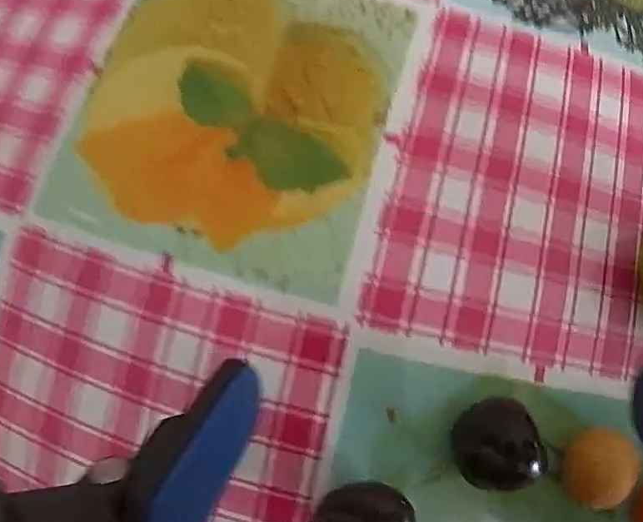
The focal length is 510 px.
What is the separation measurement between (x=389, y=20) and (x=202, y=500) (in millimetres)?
167

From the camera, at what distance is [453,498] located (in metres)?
0.143

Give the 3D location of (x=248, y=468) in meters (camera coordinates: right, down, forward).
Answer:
(-0.025, 0.063, 0.147)

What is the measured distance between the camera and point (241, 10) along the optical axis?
177 millimetres

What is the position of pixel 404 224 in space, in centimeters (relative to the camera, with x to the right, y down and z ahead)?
(2.6, -1.2, 16.1)

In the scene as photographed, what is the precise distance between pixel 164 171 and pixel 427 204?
89 millimetres

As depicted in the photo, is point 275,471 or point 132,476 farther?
point 275,471

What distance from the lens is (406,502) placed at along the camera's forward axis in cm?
13.0

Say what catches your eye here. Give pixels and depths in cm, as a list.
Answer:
- tablecloth [518, 151]: 16.4 cm

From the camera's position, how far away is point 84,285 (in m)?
0.159

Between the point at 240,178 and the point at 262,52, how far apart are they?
48mm

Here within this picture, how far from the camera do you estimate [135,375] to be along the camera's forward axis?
0.153m

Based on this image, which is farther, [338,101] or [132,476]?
[338,101]

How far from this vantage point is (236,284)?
0.158 meters

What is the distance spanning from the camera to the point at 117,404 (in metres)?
0.151

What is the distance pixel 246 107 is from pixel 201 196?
3.4 cm

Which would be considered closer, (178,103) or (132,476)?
(132,476)

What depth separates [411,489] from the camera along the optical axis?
144 millimetres
